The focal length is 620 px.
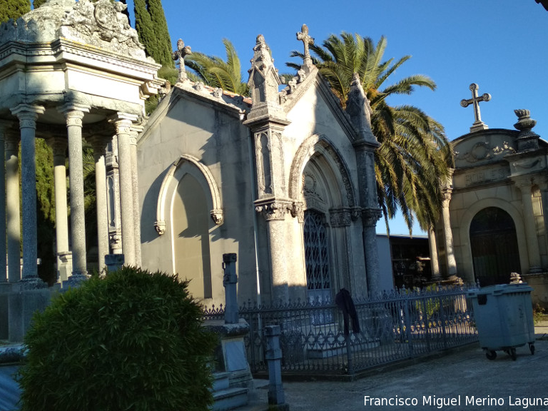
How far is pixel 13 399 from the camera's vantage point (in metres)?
6.89

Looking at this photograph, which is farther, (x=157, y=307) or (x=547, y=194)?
(x=547, y=194)

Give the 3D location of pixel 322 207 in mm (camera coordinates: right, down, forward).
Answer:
(1229, 45, 15841)

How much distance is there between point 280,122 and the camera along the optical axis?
13.8 metres

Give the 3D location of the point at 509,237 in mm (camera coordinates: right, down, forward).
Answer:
(8664, 1171, 22576)

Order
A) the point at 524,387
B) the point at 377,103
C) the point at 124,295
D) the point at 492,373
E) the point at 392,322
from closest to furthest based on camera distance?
the point at 124,295 → the point at 524,387 → the point at 492,373 → the point at 392,322 → the point at 377,103

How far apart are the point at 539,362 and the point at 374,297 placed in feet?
14.7

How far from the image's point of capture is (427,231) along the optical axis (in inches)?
891

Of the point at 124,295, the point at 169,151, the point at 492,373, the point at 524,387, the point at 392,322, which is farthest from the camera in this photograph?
the point at 169,151

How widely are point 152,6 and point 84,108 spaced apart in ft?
71.9

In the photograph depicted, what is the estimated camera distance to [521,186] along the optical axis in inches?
866

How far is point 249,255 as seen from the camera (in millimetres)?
13983

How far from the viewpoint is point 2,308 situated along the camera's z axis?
9.91 m

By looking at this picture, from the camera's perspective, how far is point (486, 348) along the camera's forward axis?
1195 centimetres

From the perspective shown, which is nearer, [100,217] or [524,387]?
[524,387]

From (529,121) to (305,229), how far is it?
11164 millimetres

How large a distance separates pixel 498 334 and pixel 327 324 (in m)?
4.03

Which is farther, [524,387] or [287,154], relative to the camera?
[287,154]

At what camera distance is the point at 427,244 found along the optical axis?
31.4m

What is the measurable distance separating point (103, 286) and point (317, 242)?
1030 centimetres

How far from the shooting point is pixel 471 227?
77.7ft

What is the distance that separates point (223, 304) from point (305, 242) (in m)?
2.49

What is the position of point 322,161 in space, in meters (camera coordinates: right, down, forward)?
(1.23, -1.12, 15.86)
